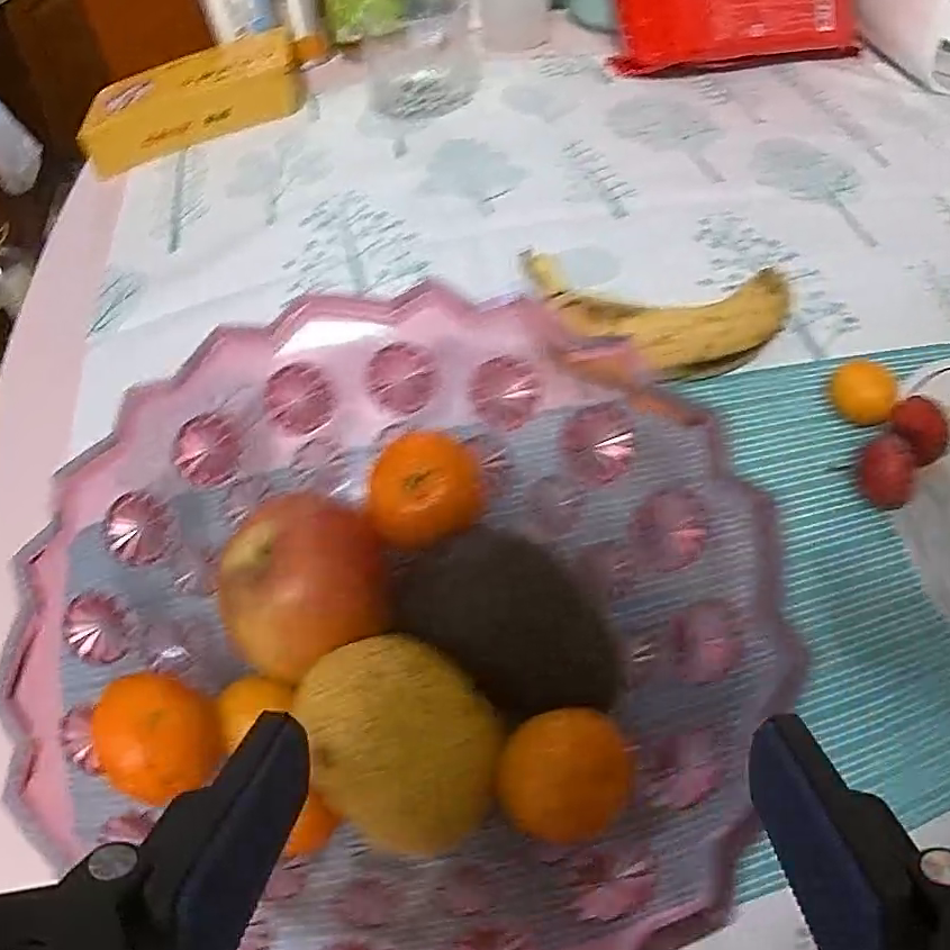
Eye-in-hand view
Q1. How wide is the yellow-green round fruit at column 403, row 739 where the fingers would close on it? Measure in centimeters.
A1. I'd put it at 7.0 centimeters.

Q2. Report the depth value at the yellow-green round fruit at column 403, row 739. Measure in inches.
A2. The yellow-green round fruit at column 403, row 739 sits about 7.2 inches away.

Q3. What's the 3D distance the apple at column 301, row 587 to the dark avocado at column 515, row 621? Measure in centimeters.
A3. ~7.1 centimeters

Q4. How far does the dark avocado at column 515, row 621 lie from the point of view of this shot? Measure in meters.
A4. Estimated at 0.218 meters.

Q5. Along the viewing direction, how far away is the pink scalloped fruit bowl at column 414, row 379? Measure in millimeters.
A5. Its depth is about 276 millimeters.

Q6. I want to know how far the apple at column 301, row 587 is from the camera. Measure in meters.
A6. 0.219 meters.

